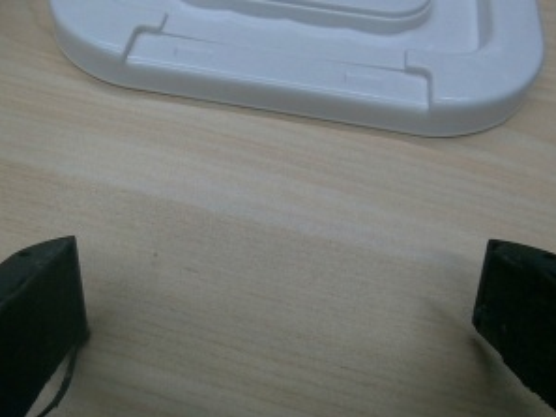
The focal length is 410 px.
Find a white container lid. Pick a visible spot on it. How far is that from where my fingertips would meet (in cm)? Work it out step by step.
Where the fingertips would meet: pixel (274, 247), depth ≈ 11.2 cm
White container lid: pixel (420, 68), depth ≈ 12.5 cm
Forward = object depth - fingertip depth = 12.5 - 11.2 = 1.3 cm
Right of the fingertips ≈ 4.6 cm
Down from the fingertips ≈ -5.5 cm
Total distance = √(forward² + right² + down²) = √(1.3² + 4.6² + (-5.5)²) = 7.3 cm
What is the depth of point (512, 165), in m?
0.12
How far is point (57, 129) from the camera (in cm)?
12.5
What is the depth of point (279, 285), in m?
0.10
